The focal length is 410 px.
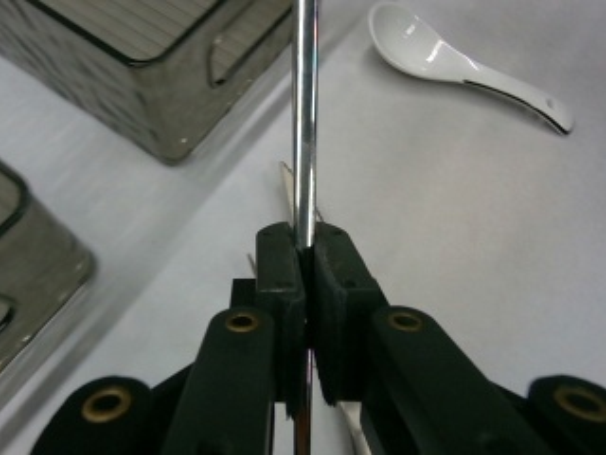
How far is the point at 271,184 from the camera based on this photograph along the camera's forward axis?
0.218 metres

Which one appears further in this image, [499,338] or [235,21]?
[499,338]

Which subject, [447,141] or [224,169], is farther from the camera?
[447,141]

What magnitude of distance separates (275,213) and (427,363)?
0.157 m

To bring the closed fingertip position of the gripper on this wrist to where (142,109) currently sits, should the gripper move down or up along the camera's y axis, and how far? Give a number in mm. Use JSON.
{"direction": "up", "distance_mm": 59}

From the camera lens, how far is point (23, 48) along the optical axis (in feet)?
0.644

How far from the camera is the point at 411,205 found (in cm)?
22.4

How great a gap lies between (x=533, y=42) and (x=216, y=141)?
0.216 m

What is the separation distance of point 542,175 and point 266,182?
15.5 centimetres

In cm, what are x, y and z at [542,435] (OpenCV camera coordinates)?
(3.2, 2.8, 5.8)

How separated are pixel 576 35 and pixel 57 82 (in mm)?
324

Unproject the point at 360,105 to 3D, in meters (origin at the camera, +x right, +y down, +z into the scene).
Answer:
(0.033, -0.072, 0.245)

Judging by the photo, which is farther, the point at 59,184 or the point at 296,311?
the point at 59,184

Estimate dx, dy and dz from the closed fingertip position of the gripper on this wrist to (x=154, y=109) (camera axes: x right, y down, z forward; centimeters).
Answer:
(-6.3, -5.8, 5.6)

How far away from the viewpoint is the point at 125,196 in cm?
20.5

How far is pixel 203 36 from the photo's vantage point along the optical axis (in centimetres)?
16.2

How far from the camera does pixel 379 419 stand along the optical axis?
71 millimetres

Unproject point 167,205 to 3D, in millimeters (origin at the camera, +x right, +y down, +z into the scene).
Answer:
(-70, -11, 207)

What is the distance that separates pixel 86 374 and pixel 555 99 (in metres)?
0.289

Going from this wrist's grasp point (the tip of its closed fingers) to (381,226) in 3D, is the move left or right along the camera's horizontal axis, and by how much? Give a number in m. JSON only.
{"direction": "right", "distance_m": 0.041}

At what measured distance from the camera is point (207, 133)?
219mm

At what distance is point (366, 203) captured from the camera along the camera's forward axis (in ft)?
0.726

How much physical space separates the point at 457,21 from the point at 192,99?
0.194 metres

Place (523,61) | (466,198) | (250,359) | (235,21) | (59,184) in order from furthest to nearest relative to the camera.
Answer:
(523,61), (466,198), (59,184), (235,21), (250,359)

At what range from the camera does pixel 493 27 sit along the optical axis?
281mm

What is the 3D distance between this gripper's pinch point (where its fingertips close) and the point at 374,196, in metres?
0.119

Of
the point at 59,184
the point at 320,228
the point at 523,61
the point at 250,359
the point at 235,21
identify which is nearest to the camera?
the point at 250,359
